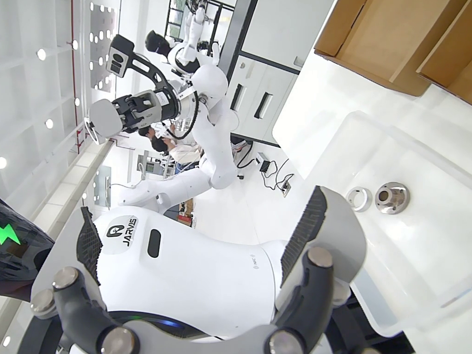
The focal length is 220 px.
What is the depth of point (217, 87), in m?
0.447
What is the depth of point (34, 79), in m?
3.840
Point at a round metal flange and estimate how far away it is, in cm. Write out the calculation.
Position in the image: (393, 196)
Endpoints: (392, 181), (392, 214)
Span in the image = 214 - 181 = 33 px
Physical span ≈ 5.5 cm
Distance from the camera = focal length · physical span / span in the image = 220 · 5.5 / 33 = 36.7 cm
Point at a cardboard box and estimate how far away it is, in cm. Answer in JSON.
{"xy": [393, 9], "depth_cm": 40.9}
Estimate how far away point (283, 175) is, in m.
2.051
